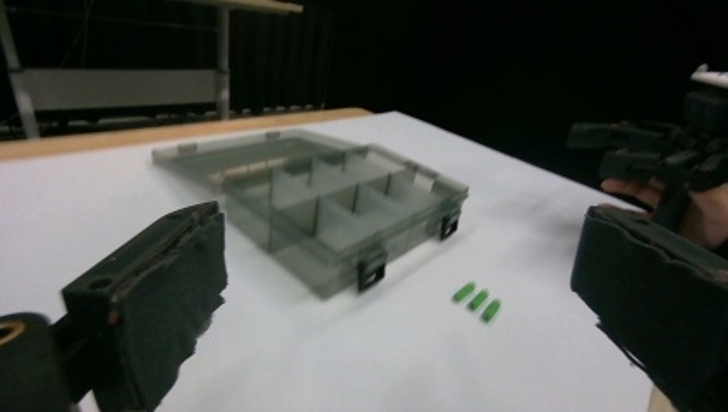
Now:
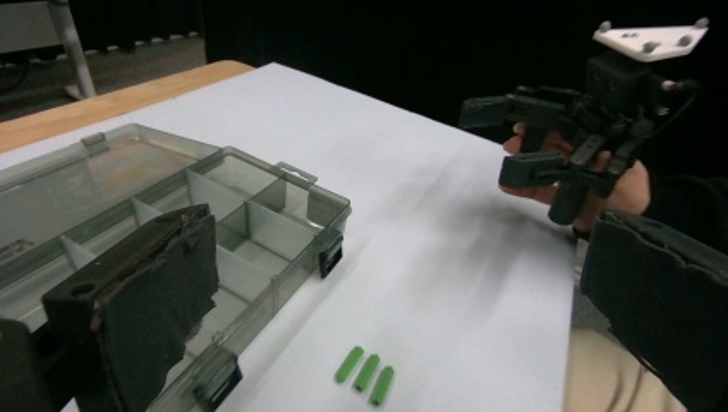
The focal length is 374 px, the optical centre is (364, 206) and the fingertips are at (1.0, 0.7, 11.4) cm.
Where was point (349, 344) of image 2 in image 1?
[465, 280]
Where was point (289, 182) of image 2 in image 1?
[418, 172]
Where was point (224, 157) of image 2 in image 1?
[368, 151]
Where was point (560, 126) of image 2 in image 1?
[659, 148]
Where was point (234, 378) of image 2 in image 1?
[379, 274]
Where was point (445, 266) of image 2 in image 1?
[545, 255]
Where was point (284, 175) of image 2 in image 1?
[415, 166]
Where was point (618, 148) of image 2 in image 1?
[712, 155]
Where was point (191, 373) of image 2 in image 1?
[353, 249]
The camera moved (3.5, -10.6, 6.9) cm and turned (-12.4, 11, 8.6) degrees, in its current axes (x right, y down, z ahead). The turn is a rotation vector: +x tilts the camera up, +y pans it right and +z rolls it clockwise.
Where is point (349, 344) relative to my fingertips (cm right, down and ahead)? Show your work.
In image 1: (465, 280)
Lens distortion: small
Corrected for the turn = (465, 280) rotated by (12.4, -11, -8.6) degrees = (393, 187)
Parallax in y = 187 - 344 = -157 px
Pixels from centre = 187 - 206 = -19 px
Depth = (focal length * move down - pixels from centre * move ahead) / parallax = (374 * (-10.6) - (-19) * 6.9) / (-157) = (-3964.4 - (-131.1)) / (-157) = -3833.3 / (-157) = 24.4 cm
Right of the camera = (x - centre x) * depth / focal length = (349 - 364) * 24.4 / 374 = -1.0 cm
Down from the camera = (y - centre y) * depth / focal length = (344 - 206) * 24.4 / 374 = 9.0 cm
Offset = (right, down, depth) - fingertips = (-1.0, 9.0, 24.4) - (1.0, 0.7, 11.4) = (-2.0, 8.3, 13.0) cm
Would closing now pinch that exact spot? no
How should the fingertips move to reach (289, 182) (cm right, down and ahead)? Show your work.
In image 1: (418, 172)
Lens distortion: small
Corrected for the turn = (418, 172) rotated by (12.4, -11, -8.6) degrees = (334, 85)
Parallax in y = 85 - 182 = -97 px
Pixels from centre = 85 - 206 = -121 px
Depth = (focal length * move down - pixels from centre * move ahead) / parallax = (374 * (-10.6) - (-121) * 6.9) / (-97) = (-3964.4 - (-834.9)) / (-97) = -3129.5 / (-97) = 32.3 cm
Right of the camera = (x - centre x) * depth / focal length = (289 - 364) * 32.3 / 374 = -6.5 cm
Down from the camera = (y - centre y) * depth / focal length = (182 - 206) * 32.3 / 374 = -2.1 cm
Offset = (right, down, depth) - fingertips = (-6.5, -2.1, 32.3) - (1.0, 0.7, 11.4) = (-7.5, -2.8, 20.9) cm
Would closing now pinch that exact spot? no
